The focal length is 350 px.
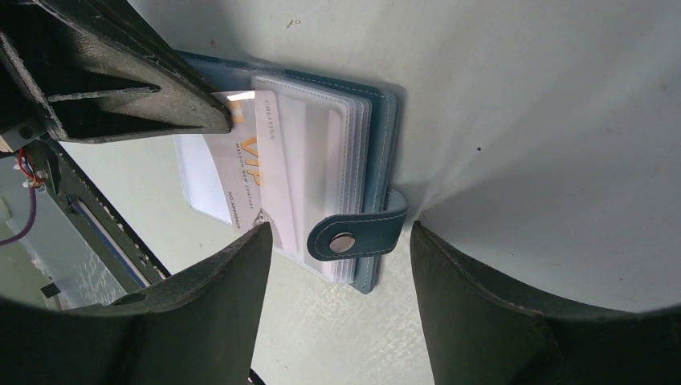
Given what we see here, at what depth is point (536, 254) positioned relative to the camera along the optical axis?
12.5 centimetres

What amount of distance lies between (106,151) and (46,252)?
1.697 ft

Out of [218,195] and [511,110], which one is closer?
[511,110]

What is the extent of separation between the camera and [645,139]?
0.314 feet

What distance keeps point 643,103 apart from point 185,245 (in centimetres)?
30.6

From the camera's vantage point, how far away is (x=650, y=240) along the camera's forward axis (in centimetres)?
10.3

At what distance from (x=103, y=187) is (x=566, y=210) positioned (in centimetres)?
41.4

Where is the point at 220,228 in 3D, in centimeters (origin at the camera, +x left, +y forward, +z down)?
(8.9, 25.0, 2.6)

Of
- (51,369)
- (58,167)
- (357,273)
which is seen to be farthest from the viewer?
(58,167)

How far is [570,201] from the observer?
0.112 m

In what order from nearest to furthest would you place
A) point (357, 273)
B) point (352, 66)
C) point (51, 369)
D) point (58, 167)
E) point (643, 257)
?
1. point (51, 369)
2. point (643, 257)
3. point (352, 66)
4. point (357, 273)
5. point (58, 167)

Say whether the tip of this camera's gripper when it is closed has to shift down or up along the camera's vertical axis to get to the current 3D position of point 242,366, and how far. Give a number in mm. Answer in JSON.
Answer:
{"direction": "down", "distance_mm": 38}

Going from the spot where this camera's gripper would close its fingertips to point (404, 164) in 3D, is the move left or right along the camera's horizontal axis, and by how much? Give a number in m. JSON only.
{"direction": "right", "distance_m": 0.027}

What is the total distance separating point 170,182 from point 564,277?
0.262 meters

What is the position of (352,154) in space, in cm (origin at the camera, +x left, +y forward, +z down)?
(-0.3, 13.9, -1.5)

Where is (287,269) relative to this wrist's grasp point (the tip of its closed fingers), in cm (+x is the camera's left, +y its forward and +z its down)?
(3.4, 7.0, 3.2)

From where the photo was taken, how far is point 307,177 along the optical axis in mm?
156

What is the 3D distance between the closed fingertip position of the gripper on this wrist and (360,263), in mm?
31

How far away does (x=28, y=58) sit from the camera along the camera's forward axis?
144 mm

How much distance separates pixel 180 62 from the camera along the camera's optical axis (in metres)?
0.164

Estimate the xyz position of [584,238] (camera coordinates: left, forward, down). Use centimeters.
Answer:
(-8.0, 11.4, 1.5)

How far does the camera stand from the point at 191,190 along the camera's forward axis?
22.7 cm

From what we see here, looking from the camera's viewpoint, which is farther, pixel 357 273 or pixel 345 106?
pixel 357 273

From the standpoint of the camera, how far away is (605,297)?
0.384ft

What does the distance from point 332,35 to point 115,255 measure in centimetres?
40.6

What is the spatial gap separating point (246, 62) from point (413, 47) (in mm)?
91
